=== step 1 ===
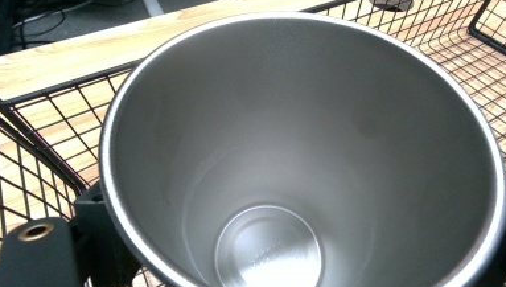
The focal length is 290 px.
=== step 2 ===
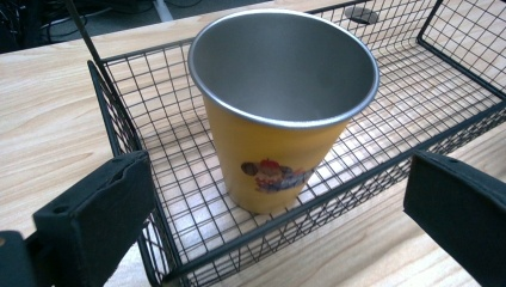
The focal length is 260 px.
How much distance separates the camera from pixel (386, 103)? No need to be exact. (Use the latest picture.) around 26 centimeters
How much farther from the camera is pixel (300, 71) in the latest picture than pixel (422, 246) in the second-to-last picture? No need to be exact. 10 centimeters
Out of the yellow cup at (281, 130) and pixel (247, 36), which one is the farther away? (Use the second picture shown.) pixel (247, 36)
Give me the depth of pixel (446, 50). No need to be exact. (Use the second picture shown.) around 33 centimeters
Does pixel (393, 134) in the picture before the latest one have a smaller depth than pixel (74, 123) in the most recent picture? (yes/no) yes
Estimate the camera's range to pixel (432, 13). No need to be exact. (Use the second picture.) around 31 centimeters
